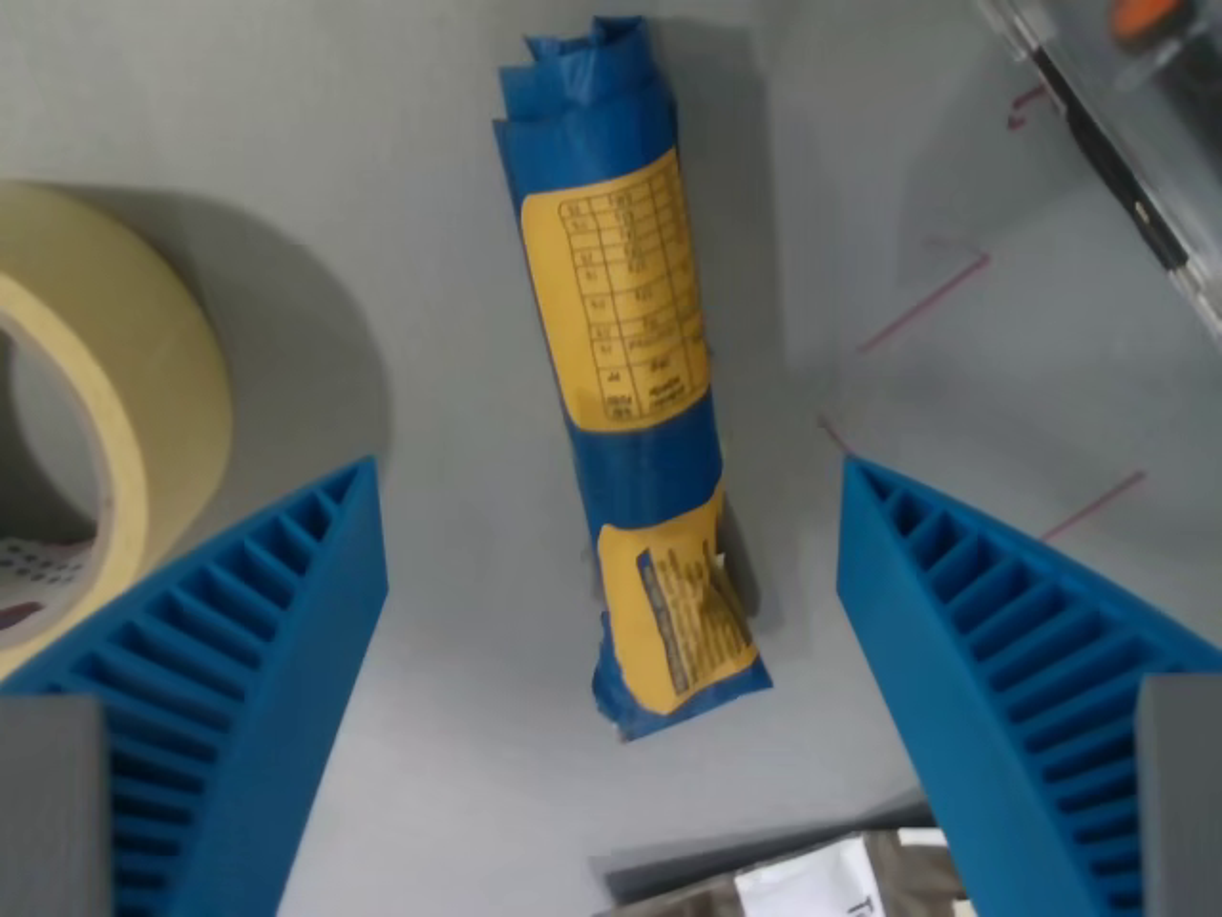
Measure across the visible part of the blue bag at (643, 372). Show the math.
Actual size ~ 3.1 cm
Edges: (559, 388), (710, 361)
Size in pixels = sqrt((710 - 559)**2 + (388 - 361)**2) = 153 px
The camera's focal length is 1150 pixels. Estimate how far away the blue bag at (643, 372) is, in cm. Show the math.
Depth = focal length * actual size / size in pixels = 1150 * 3.1 / 153 = 23.3 cm
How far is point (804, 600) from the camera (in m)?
0.28
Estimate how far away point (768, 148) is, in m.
0.24
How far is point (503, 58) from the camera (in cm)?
23.9
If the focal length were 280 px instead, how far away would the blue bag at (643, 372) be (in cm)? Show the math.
Depth = focal length * actual size / size in pixels = 280 * 3.1 / 153 = 5.7 cm
